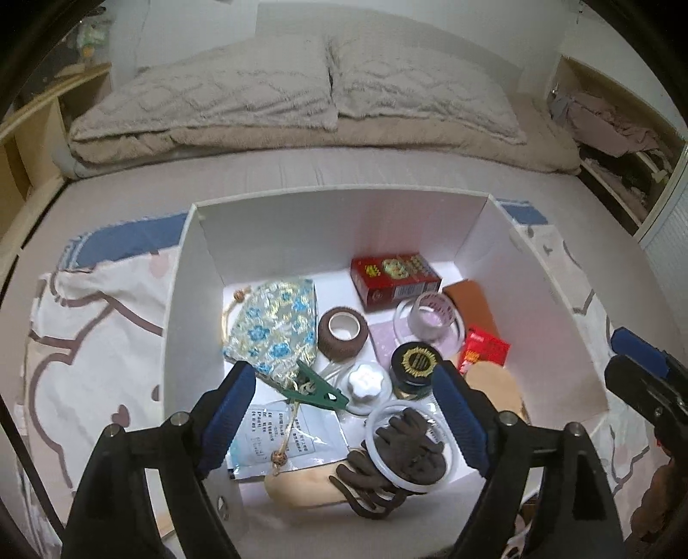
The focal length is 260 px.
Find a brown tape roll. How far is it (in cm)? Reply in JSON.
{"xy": [342, 327], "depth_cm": 24.0}
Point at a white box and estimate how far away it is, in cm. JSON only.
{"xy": [252, 239], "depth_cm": 23.3}
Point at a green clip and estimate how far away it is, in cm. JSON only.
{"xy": [326, 397], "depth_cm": 19.7}
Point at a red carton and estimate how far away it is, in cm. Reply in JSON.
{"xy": [383, 280], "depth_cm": 26.5}
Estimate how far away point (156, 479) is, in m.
0.15
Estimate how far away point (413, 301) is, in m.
0.28
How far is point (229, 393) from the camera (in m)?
0.09
